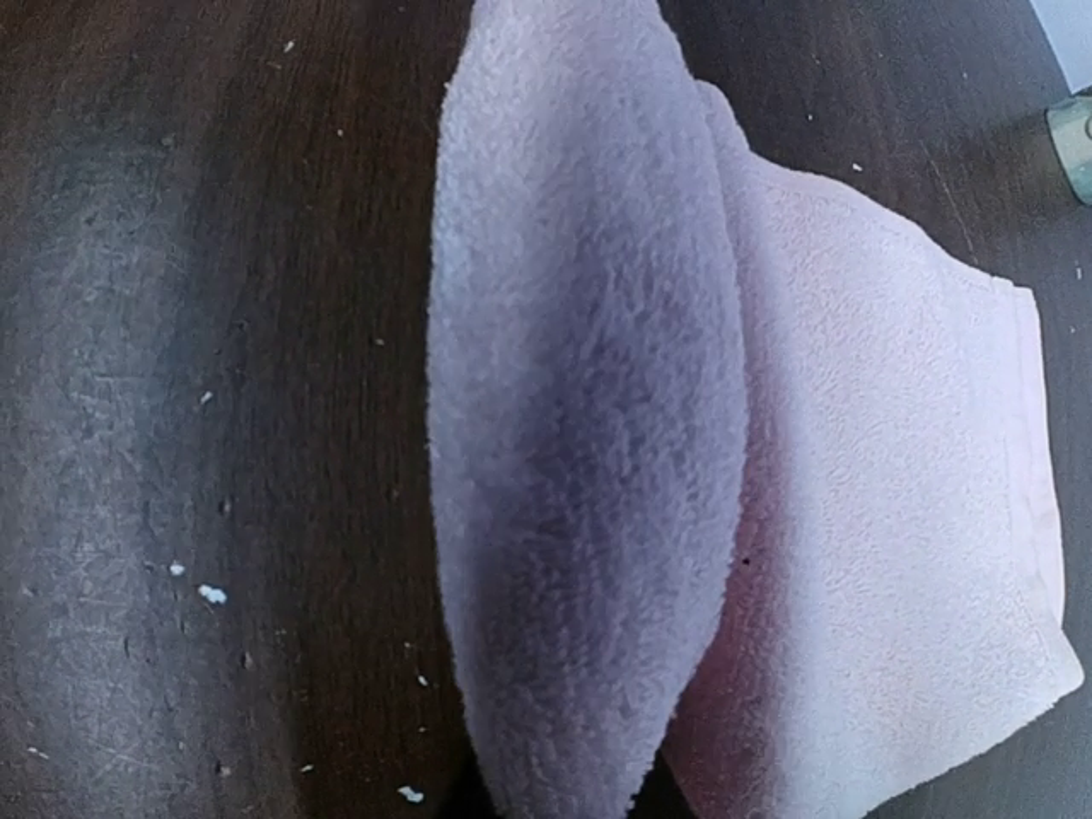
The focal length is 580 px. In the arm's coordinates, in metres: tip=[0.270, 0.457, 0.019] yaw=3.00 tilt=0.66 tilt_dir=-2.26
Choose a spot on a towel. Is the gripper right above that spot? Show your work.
Towel: at (782, 325)
Where the gripper would land: (549, 703)
Gap right in the image ≈ 0.054 m
Gap up in the image ≈ 0.075 m
Image right, in the arm's axes = (cos(yaw), sin(yaw)) = (cos(3.00), sin(3.00)) = (-0.990, 0.141)
Image up, in the arm's axes = (-sin(yaw), cos(yaw)) = (-0.141, -0.990)
Move = gap right * image right + gap up * image up = 0.054 * (-0.990, 0.141) + 0.075 * (-0.141, -0.990) = (-0.064, -0.067) m
Target = tip + move = (0.270, 0.457) + (-0.064, -0.067) = (0.206, 0.390) m
Distance to move = sqrt((-0.064)^2 + (-0.067)^2) = 0.093 m
Lined up (within 0.02 m)? 0.093 >= 0.02, so no
